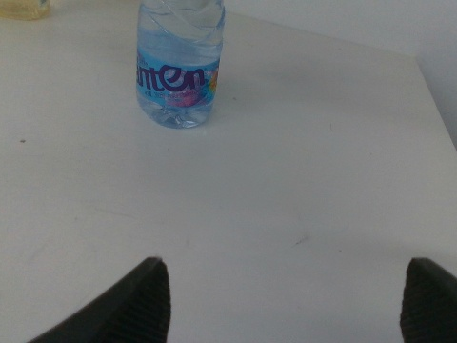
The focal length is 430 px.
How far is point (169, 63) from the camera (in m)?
0.334
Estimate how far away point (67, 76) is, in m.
0.389
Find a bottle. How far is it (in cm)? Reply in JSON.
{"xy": [181, 24], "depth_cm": 32.0}
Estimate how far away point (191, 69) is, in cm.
33.9
